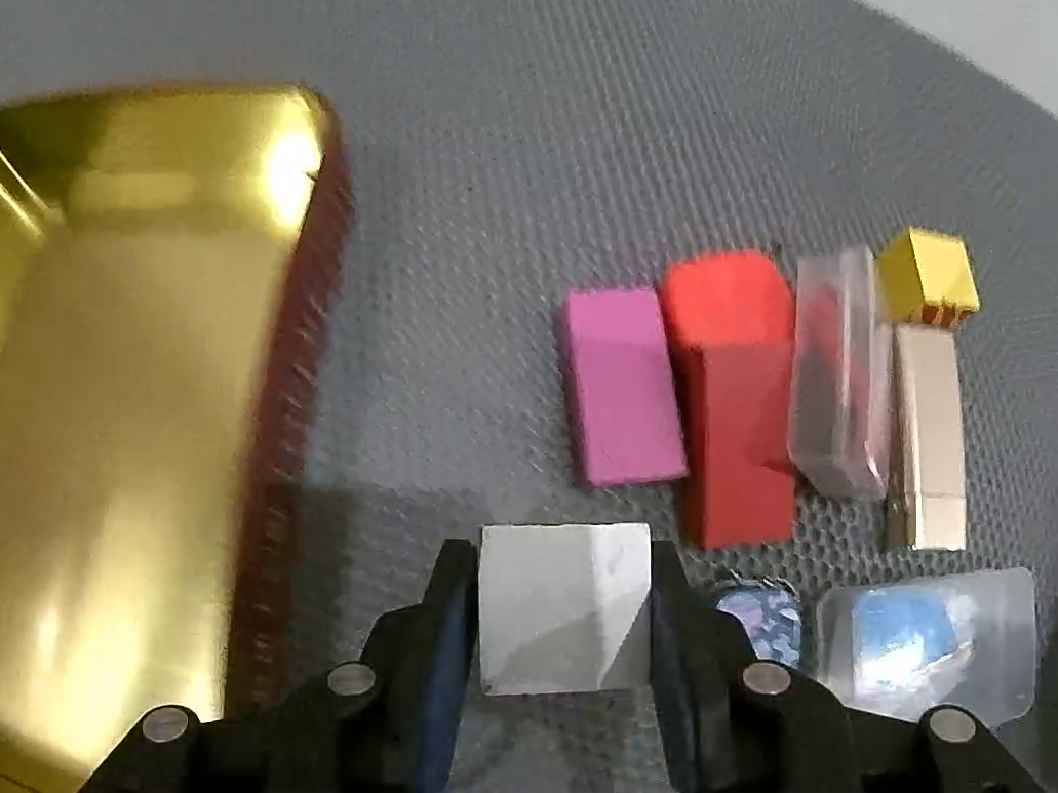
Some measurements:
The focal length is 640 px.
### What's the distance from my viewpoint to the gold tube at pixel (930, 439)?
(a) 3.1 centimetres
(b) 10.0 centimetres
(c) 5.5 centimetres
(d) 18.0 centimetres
d

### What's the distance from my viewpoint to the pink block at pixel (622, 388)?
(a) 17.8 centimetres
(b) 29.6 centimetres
a

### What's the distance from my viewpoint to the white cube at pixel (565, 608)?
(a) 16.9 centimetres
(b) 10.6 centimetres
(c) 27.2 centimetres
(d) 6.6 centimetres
b

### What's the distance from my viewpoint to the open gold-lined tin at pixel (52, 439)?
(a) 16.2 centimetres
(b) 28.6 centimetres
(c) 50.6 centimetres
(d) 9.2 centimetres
a

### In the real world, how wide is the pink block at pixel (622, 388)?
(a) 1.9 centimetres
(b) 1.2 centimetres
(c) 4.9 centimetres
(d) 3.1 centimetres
d

